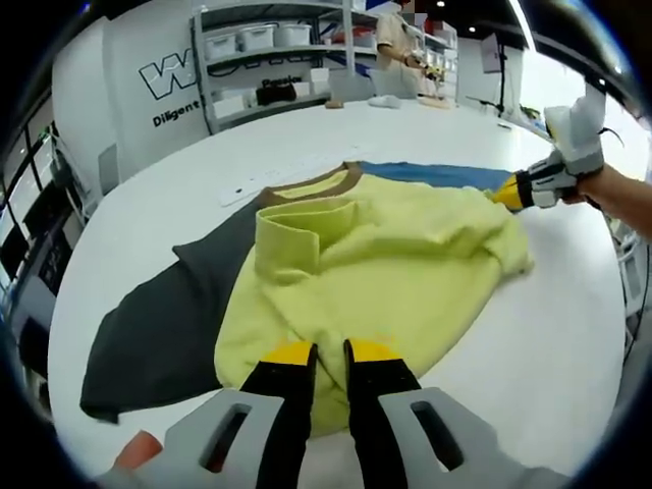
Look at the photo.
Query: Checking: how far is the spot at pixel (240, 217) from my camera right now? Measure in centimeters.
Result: 23.7
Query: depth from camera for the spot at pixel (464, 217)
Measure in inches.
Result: 6.6
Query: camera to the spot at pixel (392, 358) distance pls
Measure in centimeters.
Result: 8.0
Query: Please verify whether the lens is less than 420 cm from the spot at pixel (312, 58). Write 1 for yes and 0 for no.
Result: 1
